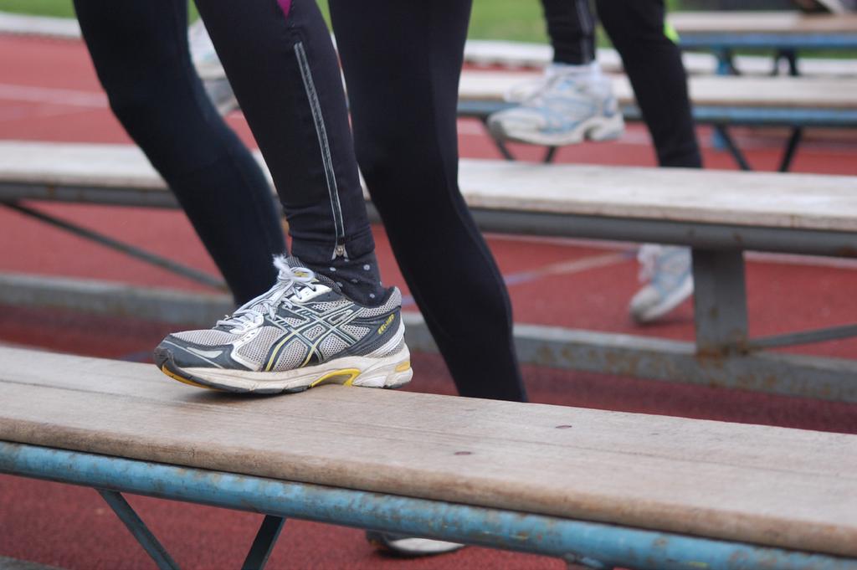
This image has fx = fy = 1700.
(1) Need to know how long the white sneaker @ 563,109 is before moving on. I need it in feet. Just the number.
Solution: 0.7
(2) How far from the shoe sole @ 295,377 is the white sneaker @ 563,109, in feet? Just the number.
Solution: 3.8
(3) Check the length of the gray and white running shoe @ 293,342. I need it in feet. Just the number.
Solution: 0.9
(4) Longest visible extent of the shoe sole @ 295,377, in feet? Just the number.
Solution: 0.9
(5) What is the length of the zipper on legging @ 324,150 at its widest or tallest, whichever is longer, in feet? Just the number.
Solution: 0.8
